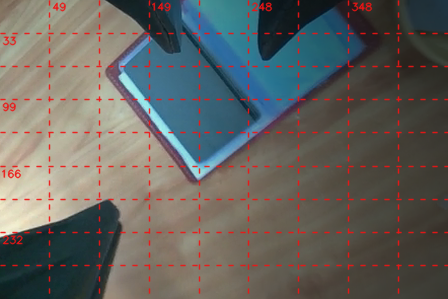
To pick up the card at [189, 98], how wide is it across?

5.2 cm

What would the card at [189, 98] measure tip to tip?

8.4 cm

